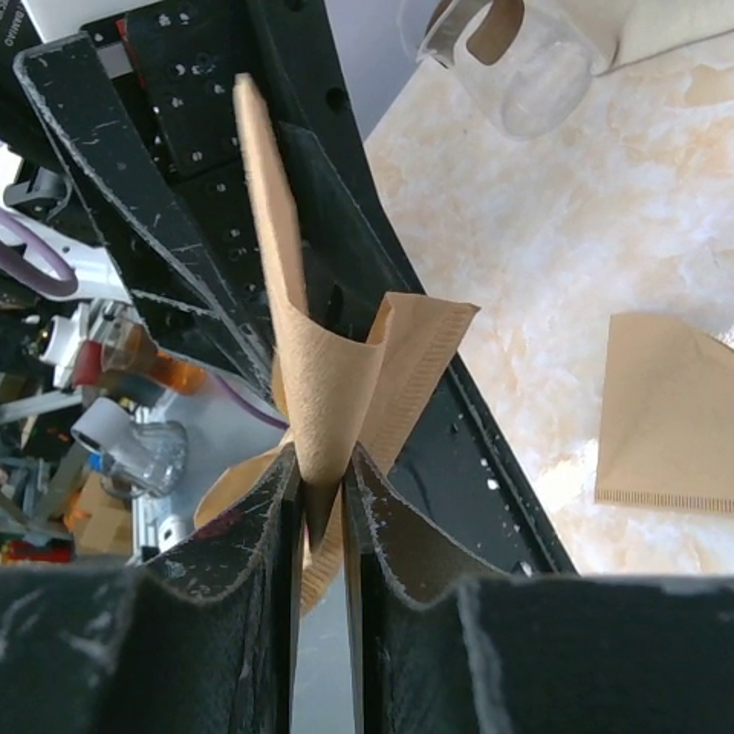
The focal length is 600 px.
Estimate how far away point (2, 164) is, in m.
0.36
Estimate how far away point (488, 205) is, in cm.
50.6
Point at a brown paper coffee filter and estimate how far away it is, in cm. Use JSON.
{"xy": [701, 436], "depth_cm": 31.7}
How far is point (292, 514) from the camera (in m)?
0.10
